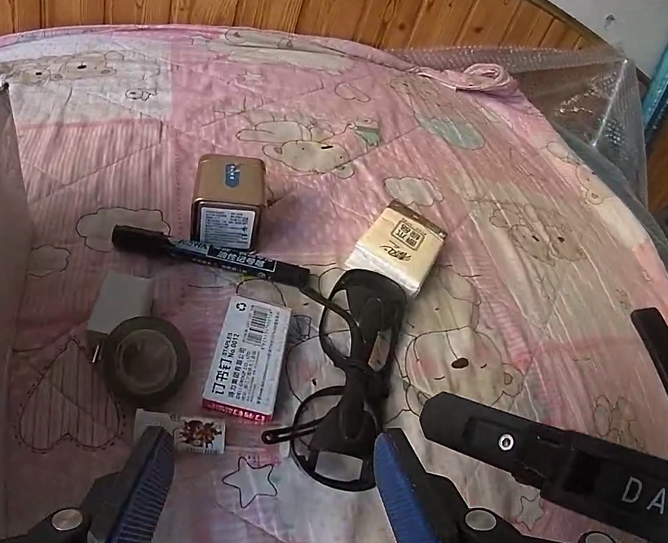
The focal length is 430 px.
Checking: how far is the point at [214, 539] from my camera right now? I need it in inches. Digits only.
6.7
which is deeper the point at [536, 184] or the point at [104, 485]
point at [536, 184]
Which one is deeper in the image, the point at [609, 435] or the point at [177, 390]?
point at [609, 435]
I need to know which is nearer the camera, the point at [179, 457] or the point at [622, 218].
point at [179, 457]
